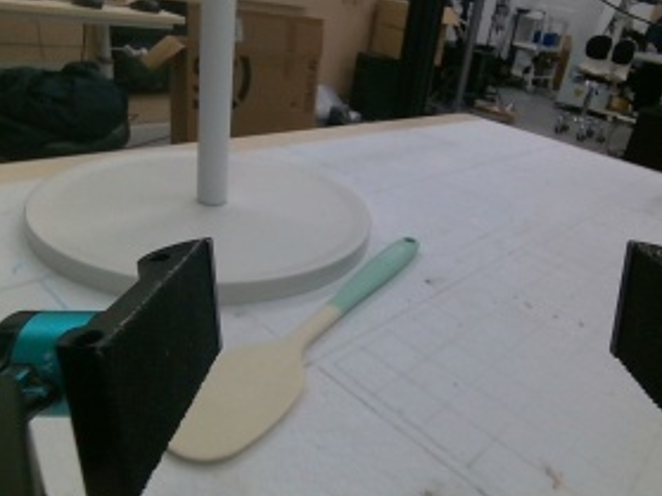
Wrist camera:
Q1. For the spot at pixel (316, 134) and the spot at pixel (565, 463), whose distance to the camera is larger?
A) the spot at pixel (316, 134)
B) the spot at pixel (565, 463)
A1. A

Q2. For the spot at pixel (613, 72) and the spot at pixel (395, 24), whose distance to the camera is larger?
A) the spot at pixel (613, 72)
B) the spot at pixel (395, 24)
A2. A

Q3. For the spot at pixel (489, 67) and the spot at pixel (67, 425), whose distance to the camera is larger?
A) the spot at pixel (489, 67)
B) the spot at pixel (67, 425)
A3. A

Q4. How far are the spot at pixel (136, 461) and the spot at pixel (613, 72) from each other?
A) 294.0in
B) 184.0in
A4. B

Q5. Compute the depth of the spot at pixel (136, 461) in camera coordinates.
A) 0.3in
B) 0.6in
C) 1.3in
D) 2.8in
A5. D

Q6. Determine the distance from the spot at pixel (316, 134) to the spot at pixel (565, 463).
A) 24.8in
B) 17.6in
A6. B

